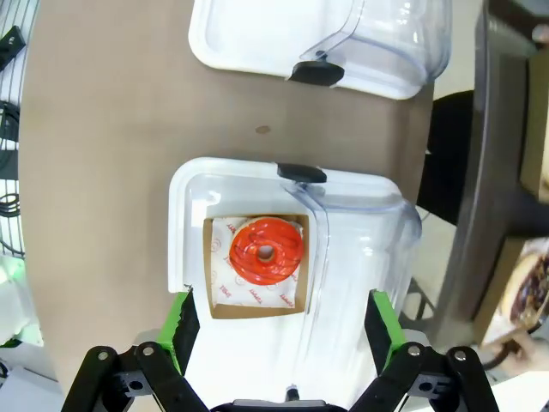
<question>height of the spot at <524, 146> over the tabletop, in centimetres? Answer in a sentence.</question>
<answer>Its height is 18.6 centimeters.</answer>
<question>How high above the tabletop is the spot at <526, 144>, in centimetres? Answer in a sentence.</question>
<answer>It's 18.8 centimeters up.</answer>
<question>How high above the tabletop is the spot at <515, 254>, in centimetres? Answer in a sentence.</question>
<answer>Its height is 20.1 centimeters.</answer>
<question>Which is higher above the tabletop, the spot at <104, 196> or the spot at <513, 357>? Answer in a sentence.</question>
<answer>It's the spot at <513, 357>.</answer>
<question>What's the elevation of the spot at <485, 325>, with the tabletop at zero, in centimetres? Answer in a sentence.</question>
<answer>It's 19.5 centimeters up.</answer>
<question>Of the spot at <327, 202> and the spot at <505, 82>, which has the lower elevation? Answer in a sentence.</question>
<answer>The spot at <327, 202> is lower.</answer>
